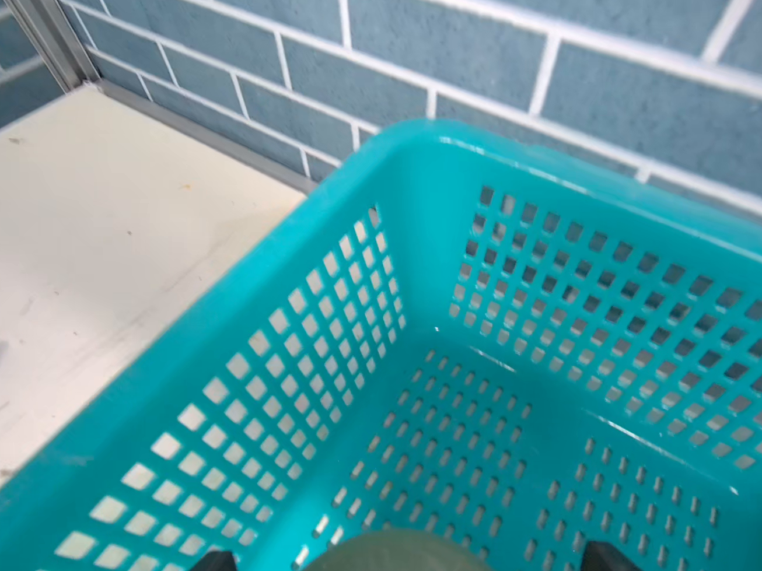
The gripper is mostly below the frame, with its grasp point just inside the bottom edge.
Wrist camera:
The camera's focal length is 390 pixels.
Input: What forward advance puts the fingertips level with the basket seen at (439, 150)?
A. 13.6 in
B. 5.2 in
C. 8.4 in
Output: B.
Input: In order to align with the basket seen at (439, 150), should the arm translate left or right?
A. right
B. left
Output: A.
